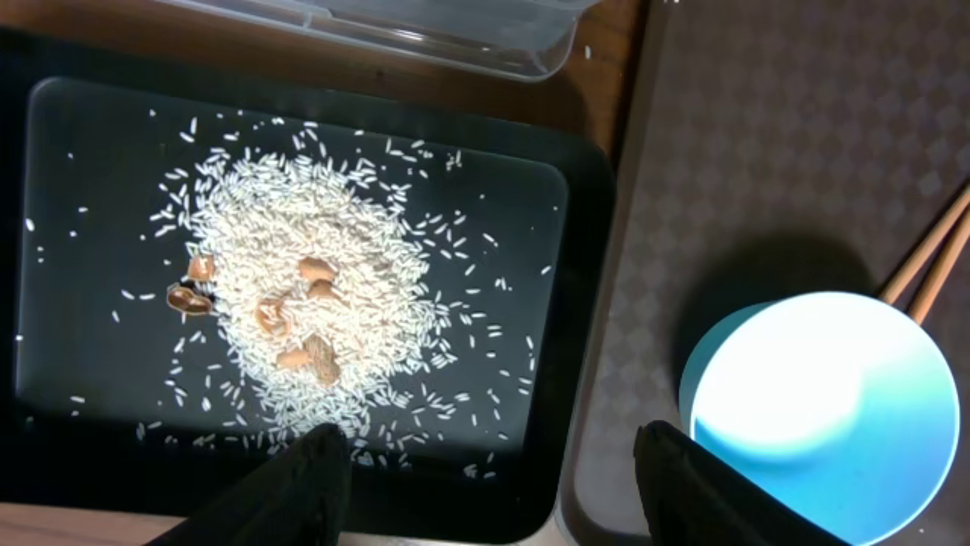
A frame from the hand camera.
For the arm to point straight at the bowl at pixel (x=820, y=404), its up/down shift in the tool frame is 105 mm down.
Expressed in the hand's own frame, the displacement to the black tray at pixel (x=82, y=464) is 188 mm to the left, 106 mm down and 92 mm forward.
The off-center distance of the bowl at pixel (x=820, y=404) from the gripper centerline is 178 mm to the right.
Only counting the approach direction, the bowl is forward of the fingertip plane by 133 mm.
